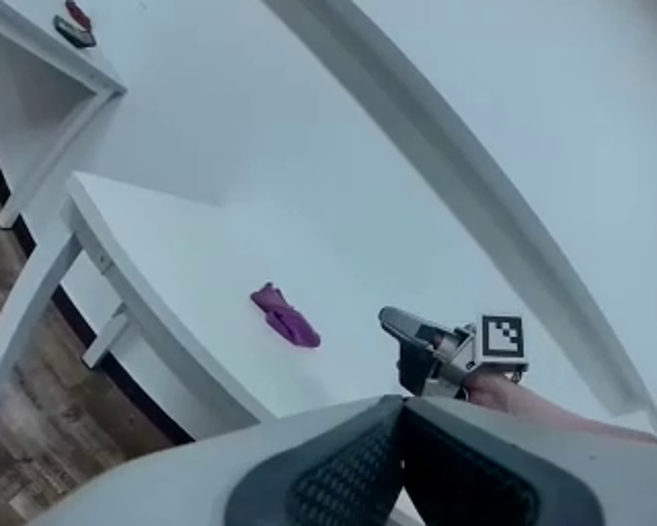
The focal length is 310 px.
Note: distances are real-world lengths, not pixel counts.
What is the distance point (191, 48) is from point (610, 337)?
6.035 feet

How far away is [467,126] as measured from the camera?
2.565ft

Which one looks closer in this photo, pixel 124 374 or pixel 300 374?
pixel 300 374

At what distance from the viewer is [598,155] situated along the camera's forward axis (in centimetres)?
76.4

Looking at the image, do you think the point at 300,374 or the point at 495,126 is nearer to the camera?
the point at 300,374

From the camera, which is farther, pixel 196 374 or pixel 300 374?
pixel 300 374

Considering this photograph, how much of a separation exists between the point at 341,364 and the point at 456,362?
1.744ft

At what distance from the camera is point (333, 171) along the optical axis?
3.134ft

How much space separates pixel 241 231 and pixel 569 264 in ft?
3.44

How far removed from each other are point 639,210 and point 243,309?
1311mm

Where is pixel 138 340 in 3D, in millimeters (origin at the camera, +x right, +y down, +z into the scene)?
(-658, 264, 1025)

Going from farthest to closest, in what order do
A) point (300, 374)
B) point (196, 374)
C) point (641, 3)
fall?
point (641, 3), point (300, 374), point (196, 374)

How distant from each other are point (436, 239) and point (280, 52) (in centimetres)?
81.9

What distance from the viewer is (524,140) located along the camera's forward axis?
30.49 inches

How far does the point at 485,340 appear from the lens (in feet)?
1.09

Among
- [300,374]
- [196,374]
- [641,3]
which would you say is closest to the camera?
[196,374]

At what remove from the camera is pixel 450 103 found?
0.78m

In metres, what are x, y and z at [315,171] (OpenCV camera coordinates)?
(-0.047, -0.284, 0.958)

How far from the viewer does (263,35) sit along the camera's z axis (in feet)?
3.06

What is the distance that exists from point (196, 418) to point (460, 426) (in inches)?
46.80

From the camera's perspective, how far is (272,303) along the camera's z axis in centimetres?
67.1

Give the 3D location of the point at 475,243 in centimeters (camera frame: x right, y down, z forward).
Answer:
(47.9, -6.2, 94.2)

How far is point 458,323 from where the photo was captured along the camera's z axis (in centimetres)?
96.5
